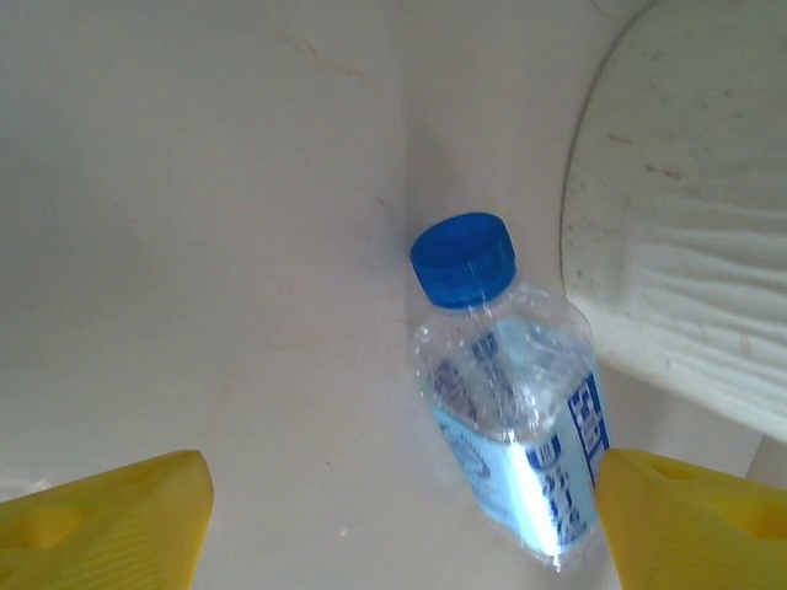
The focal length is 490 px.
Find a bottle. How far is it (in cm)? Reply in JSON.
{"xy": [515, 392], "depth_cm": 16.3}
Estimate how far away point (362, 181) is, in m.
0.158
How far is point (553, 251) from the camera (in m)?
0.234
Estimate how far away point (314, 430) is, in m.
0.169
